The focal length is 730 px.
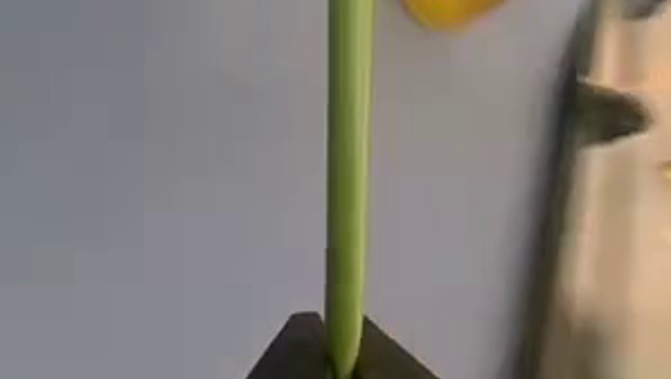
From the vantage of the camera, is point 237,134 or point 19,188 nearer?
point 19,188

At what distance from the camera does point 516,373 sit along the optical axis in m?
0.473

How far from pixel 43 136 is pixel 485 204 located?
0.300 metres

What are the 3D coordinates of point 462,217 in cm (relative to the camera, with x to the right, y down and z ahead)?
(8.1, 1.9, 48.5)

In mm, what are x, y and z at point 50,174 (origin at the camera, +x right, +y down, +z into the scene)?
(-124, -6, 307)

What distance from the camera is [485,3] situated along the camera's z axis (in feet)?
1.567

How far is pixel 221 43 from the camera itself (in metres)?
0.385

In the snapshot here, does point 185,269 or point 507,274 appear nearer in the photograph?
point 185,269

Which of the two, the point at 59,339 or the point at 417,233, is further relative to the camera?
the point at 417,233

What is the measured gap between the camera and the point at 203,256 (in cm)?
35.0

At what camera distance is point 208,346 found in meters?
0.341

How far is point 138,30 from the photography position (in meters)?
0.353

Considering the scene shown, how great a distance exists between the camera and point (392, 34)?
0.477 metres

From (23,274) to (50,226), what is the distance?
2.4cm

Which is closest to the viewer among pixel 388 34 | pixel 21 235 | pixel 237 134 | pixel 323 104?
pixel 21 235

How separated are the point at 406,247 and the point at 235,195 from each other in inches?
4.84

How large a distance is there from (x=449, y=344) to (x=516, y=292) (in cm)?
7.5

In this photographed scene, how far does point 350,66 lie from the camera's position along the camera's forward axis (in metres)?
0.098

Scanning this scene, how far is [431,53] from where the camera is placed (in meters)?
0.499

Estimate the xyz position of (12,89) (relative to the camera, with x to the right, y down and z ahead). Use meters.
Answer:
(-0.140, -0.043, 0.304)

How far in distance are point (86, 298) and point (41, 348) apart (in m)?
0.029

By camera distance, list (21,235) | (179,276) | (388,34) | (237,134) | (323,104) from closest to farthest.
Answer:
1. (21,235)
2. (179,276)
3. (237,134)
4. (323,104)
5. (388,34)

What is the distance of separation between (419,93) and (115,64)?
8.36 inches
